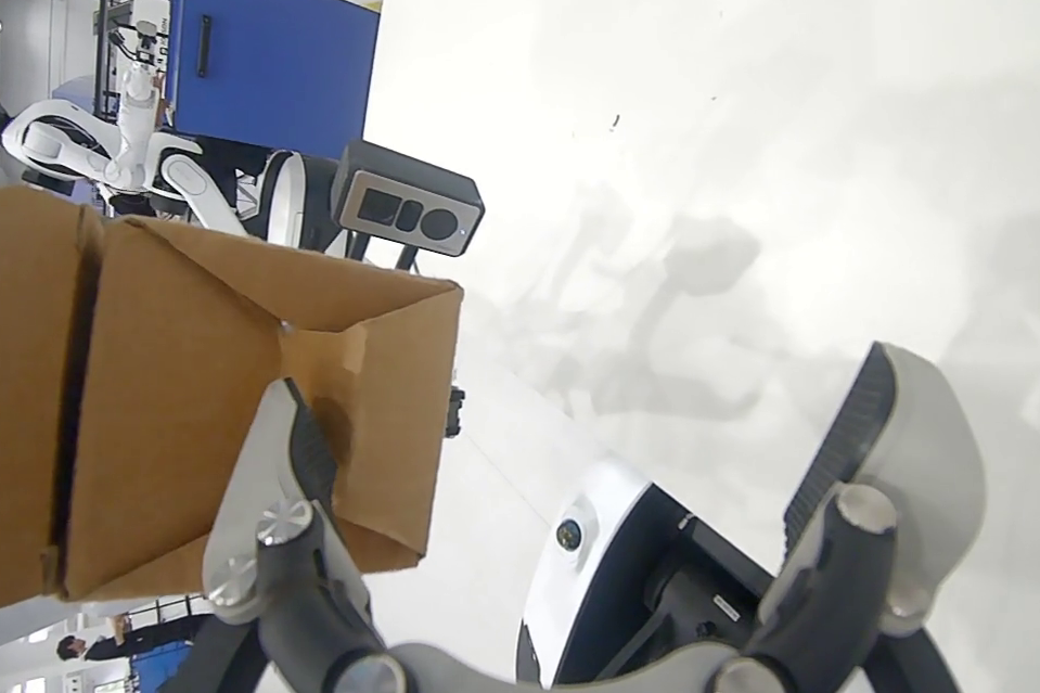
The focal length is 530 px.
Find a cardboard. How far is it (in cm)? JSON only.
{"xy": [112, 359], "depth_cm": 10.4}
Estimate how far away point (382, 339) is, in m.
0.134
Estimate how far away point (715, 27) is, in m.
0.298
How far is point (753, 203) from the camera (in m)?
0.281
